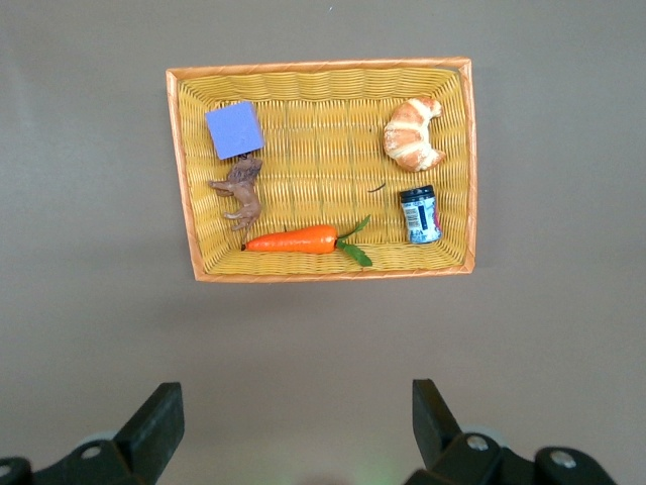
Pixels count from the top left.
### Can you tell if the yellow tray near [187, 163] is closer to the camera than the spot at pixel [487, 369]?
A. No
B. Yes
B

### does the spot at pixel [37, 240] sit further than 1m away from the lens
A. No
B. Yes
A

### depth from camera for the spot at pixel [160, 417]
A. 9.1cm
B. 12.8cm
B

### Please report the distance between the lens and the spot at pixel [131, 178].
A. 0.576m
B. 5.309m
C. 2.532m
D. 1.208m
A

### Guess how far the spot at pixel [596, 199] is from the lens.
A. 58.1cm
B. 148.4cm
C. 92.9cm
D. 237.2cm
A

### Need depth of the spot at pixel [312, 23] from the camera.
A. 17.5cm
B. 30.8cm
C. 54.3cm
C

